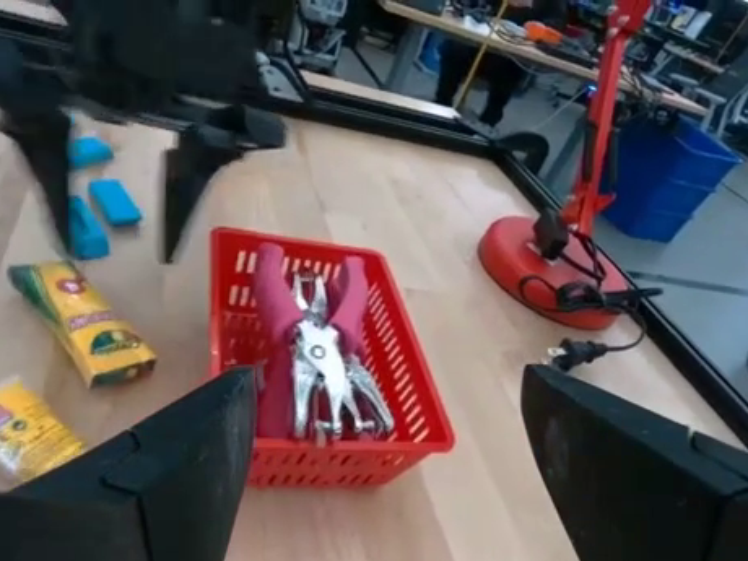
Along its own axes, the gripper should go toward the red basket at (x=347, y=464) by 0.006 metres to the left and 0.103 metres down.
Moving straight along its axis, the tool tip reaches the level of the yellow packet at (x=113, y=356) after 0.143 metres.
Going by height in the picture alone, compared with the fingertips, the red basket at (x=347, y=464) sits lower.
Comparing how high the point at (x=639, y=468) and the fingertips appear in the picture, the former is lower.
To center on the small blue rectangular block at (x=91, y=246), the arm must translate left.
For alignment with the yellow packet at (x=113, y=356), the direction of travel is left.
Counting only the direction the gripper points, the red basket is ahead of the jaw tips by 0.105 metres.
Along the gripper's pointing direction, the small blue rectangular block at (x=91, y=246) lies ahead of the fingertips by 0.235 metres.
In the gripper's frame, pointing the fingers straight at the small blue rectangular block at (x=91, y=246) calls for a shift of 0.171 metres to the left and 0.035 metres down.
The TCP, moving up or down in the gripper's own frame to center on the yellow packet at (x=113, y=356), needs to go 0.068 metres down.
